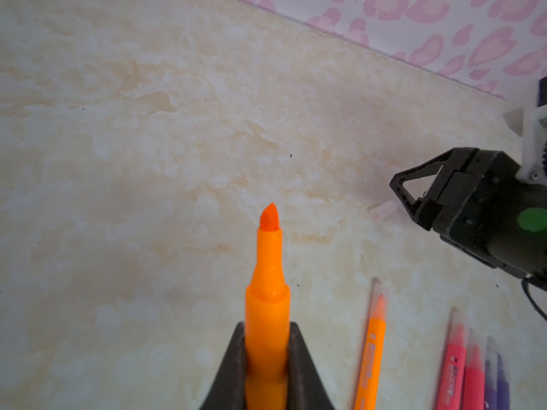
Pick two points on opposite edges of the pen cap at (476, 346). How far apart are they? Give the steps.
Physical span: about 4.0 cm
Edge pixels: (474, 368), (478, 334)
Apparent span = sqrt((478 - 474)^2 + (368 - 334)^2) = 34 px
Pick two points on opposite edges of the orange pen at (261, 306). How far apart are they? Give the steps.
Physical span: about 1.4 cm
Edge pixels: (245, 306), (289, 307)
Apparent span = sqrt((289 - 245)^2 + (307 - 306)^2) = 44 px
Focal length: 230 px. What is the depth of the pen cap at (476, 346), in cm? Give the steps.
Distance = focal length * physical span / apparent span = 230 * 4.0 / 34 = 27.1 cm
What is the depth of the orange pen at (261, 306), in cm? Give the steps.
Distance = focal length * physical span / apparent span = 230 * 1.4 / 44 = 7.3 cm
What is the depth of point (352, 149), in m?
0.32
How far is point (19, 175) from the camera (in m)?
0.20
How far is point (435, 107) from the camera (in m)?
0.42
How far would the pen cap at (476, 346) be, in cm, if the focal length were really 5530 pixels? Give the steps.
Distance = focal length * physical span / apparent span = 5530 * 4.0 / 34 = 650.6 cm
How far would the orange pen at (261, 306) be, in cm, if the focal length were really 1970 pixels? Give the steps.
Distance = focal length * physical span / apparent span = 1970 * 1.4 / 44 = 62.7 cm
